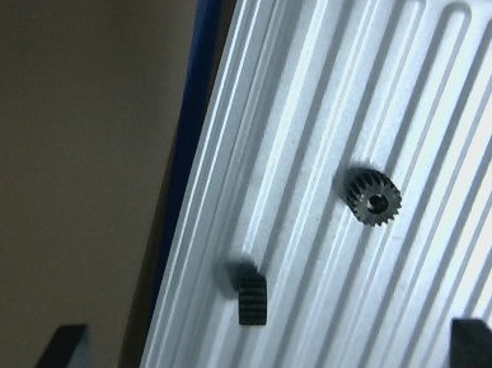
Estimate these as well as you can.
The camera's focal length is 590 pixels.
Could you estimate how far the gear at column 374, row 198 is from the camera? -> 25.1 cm
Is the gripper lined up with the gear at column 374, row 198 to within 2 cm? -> No
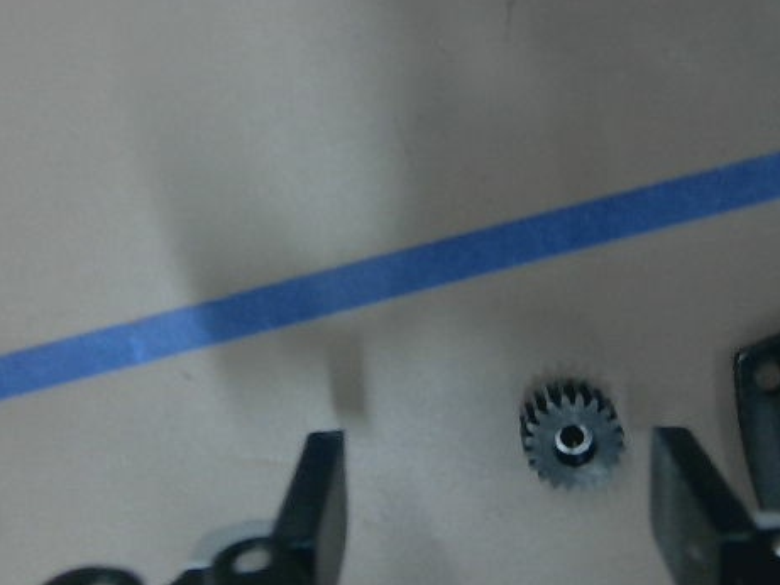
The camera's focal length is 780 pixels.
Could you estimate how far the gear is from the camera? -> 17.2 cm
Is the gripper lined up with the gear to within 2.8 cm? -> Yes
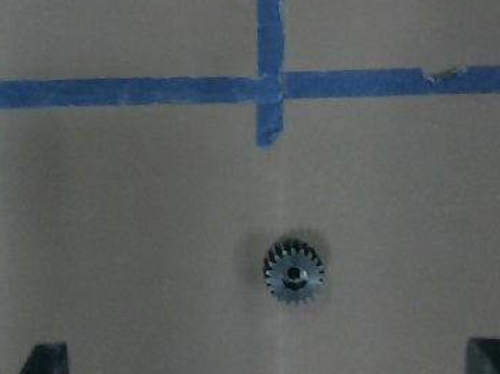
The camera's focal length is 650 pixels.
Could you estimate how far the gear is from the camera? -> 22.4 cm
